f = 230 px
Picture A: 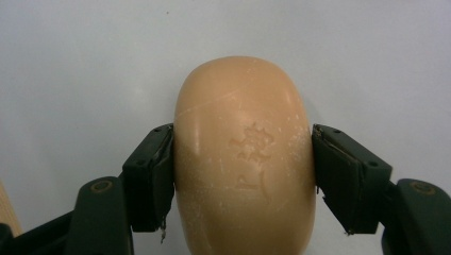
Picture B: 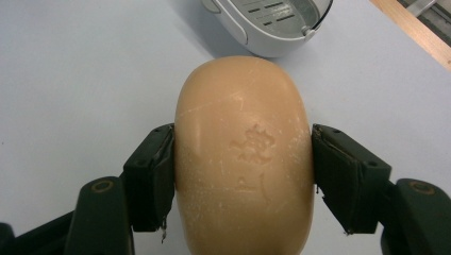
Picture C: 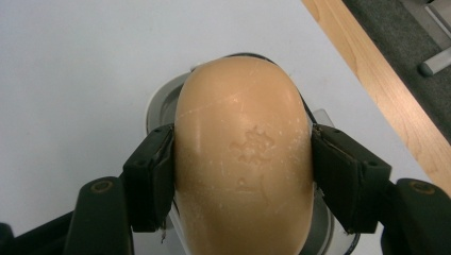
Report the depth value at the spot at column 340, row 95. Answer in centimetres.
19.7cm
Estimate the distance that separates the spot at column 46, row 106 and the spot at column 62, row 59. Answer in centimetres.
3.8cm
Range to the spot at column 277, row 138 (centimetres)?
8.1cm
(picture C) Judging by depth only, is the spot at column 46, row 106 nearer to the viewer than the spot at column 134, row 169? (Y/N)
N
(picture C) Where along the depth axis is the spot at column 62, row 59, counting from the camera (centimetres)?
16.9cm
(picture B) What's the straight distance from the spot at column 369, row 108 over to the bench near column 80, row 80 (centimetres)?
26.4cm
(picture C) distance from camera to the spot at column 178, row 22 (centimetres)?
19.0cm
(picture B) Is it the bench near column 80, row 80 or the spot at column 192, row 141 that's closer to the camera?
the spot at column 192, row 141
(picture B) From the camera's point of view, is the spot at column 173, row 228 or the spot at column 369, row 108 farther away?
the spot at column 369, row 108
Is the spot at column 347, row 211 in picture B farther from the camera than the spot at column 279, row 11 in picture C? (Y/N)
N
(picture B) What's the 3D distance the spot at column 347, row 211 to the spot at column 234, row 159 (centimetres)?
3.9cm
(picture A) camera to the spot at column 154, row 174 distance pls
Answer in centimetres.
7.0cm
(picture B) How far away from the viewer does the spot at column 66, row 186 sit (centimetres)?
17.1cm
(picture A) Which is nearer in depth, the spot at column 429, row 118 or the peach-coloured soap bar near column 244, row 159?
the peach-coloured soap bar near column 244, row 159
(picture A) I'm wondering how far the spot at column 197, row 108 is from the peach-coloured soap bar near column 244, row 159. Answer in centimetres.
2.5cm
